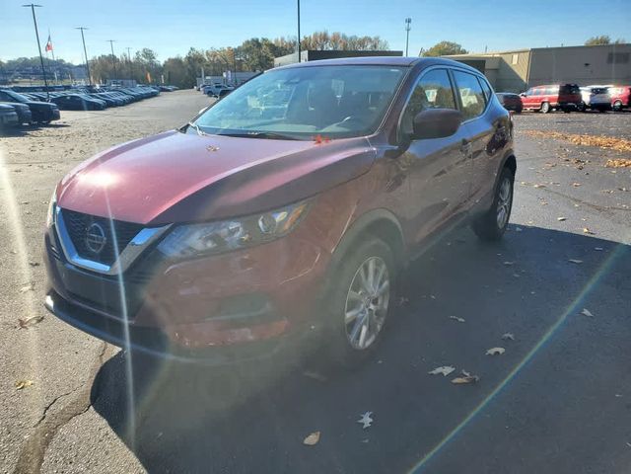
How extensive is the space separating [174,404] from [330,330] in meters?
1.04

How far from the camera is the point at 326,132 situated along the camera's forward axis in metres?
3.23

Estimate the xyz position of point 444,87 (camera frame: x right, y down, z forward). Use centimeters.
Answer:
(112, -131, 418)

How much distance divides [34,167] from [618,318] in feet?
37.1

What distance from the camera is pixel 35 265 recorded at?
4871 mm

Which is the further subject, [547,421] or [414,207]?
[414,207]

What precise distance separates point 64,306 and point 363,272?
5.80ft

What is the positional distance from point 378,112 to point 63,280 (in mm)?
2243

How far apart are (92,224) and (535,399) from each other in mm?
2712

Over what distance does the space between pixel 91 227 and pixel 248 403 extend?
133cm

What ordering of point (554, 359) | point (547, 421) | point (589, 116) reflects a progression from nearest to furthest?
point (547, 421)
point (554, 359)
point (589, 116)

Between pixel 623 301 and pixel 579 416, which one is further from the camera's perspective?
pixel 623 301

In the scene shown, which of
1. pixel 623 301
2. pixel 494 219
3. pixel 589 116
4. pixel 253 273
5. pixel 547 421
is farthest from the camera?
pixel 589 116

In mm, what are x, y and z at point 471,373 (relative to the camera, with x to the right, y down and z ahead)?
(1015, 887, 3105)

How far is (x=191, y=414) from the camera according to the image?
2736mm

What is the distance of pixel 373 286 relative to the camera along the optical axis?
312 centimetres

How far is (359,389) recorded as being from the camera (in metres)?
2.93

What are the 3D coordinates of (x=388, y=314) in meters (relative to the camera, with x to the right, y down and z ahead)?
(0.52, 0.55, 3.41)

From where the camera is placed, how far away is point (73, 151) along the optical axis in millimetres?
13438

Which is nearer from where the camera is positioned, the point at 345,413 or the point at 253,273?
the point at 253,273

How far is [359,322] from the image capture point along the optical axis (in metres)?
3.03

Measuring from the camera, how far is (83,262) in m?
2.52

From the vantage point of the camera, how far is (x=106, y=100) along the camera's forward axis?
45125mm
